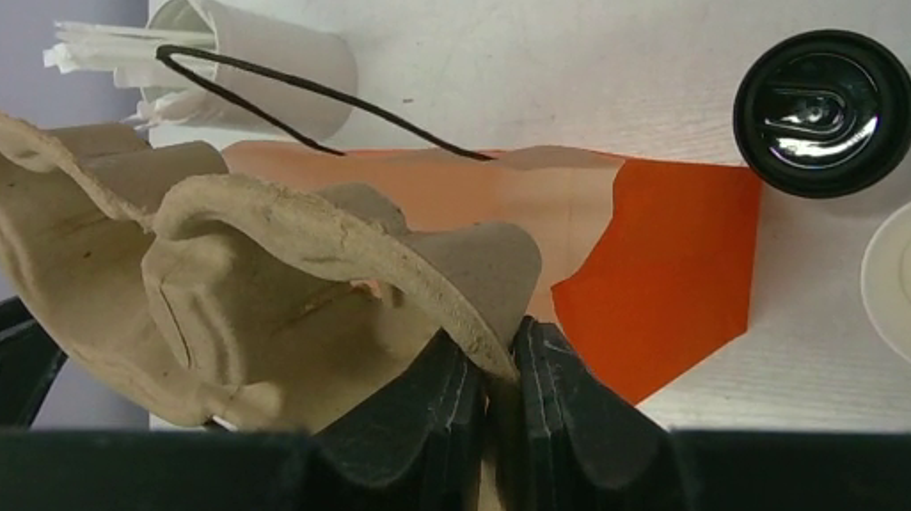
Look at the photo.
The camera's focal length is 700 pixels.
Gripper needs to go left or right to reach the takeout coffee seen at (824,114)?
In this image, the takeout coffee seen at (824,114) sits on the gripper's right.
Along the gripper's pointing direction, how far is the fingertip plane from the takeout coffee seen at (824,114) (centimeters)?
The forward offset of the takeout coffee seen at (824,114) from the gripper's fingertips along the gripper's pointing direction is 17.5 centimeters.
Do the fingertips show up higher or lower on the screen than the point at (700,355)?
The fingertips are higher in the image.
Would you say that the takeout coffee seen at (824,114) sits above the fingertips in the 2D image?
Yes.
